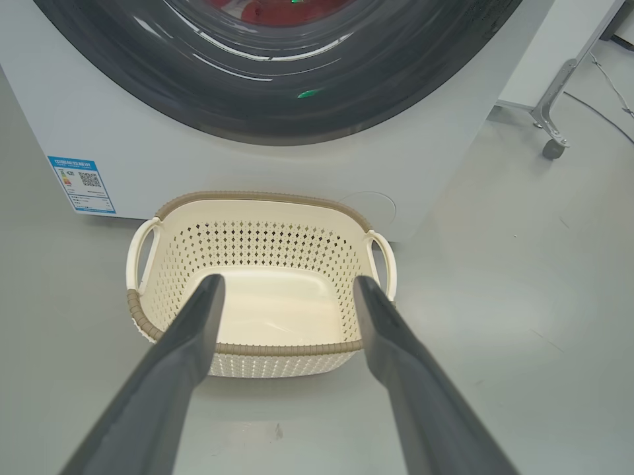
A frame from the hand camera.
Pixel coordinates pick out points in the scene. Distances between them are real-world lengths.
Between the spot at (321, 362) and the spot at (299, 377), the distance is 10.3 centimeters.
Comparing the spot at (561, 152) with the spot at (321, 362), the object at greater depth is the spot at (561, 152).
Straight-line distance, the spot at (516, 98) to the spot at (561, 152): 21.3 centimeters.
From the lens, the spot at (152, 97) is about 33.1 centimeters away.
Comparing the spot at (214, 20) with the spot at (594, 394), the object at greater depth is the spot at (594, 394).
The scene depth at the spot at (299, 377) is 43.0 centimeters.
